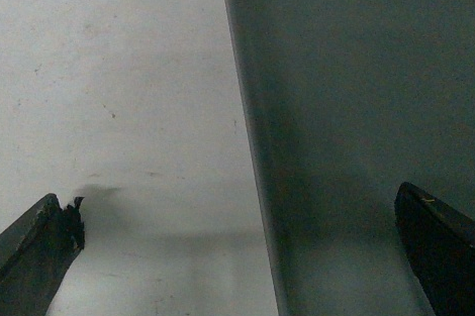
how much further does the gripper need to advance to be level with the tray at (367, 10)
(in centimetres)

7.3 centimetres

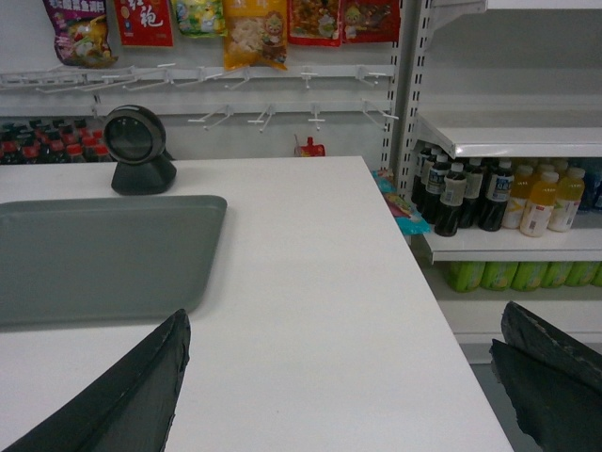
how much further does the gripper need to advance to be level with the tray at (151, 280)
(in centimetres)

25.9 centimetres

